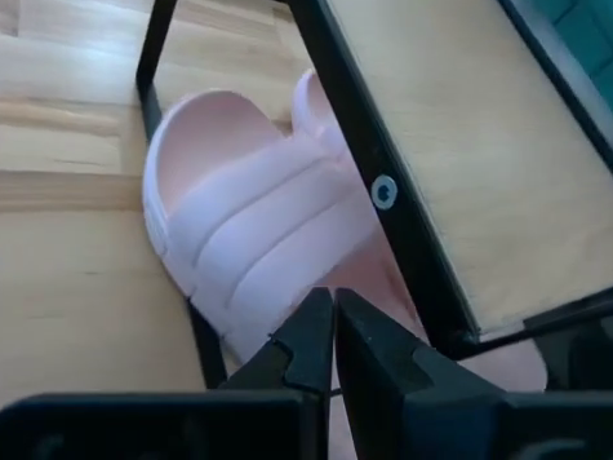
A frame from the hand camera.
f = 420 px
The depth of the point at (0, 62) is 8.4 inches.
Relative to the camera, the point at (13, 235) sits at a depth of 7.2 inches.
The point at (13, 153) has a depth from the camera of 7.8 inches.
